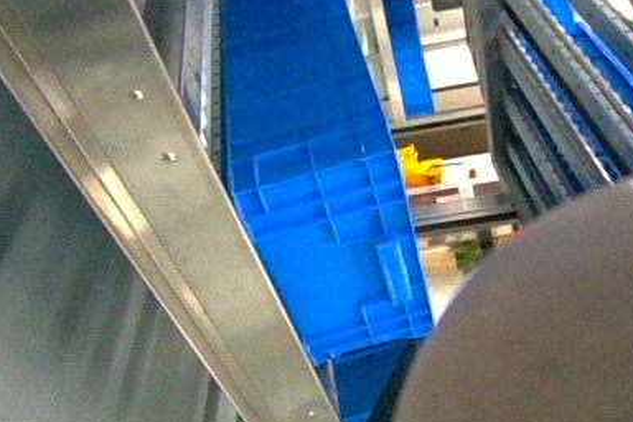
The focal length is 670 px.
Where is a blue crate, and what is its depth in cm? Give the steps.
Location: (310, 152)
Edges: (225, 139), (376, 92)
Size in pixels = √((376 − 225)² + (139 − 92)²) = 158 px
True size ≈ 15.8 cm
Distance from the camera = focal length × true size ÷ size in pixels = 670 × 15.8 ÷ 158 = 67.0 cm
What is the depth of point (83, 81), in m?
0.461
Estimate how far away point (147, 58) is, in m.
0.459
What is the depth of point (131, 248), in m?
0.558
